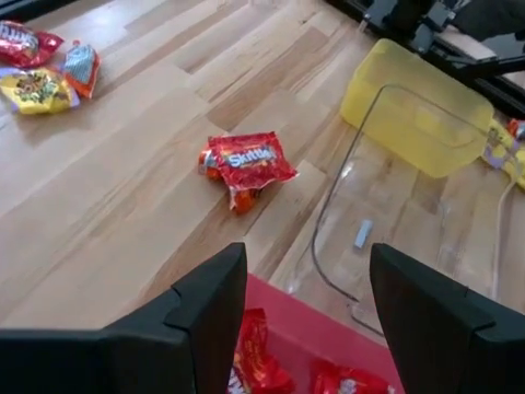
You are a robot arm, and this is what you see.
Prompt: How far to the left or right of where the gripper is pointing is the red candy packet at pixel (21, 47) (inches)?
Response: left 11.3 inches

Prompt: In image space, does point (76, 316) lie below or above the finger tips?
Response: below

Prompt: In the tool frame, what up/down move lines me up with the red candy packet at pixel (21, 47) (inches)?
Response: up 3.2 inches

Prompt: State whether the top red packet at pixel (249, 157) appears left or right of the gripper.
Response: left

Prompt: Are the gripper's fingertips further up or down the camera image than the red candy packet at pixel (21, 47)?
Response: down

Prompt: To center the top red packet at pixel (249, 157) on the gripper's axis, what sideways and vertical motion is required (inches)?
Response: left 1.7 inches and down 1.1 inches

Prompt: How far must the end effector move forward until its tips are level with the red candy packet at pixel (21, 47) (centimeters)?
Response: 30.9 centimeters

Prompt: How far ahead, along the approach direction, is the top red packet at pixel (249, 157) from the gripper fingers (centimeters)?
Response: 26.5 centimeters

